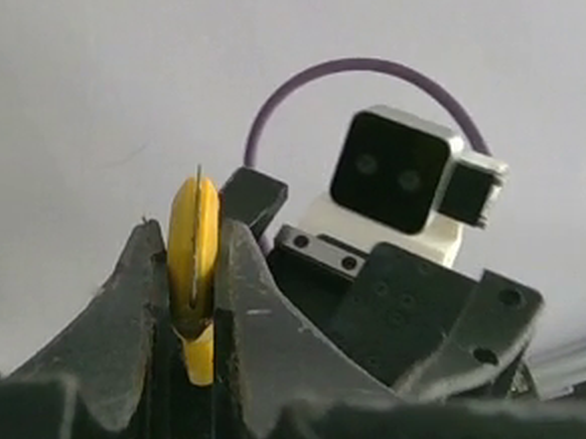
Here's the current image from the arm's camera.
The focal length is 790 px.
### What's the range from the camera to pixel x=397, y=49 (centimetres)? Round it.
approximately 80 cm

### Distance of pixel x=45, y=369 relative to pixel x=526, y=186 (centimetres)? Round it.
approximately 85 cm

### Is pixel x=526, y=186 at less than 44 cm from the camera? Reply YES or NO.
NO

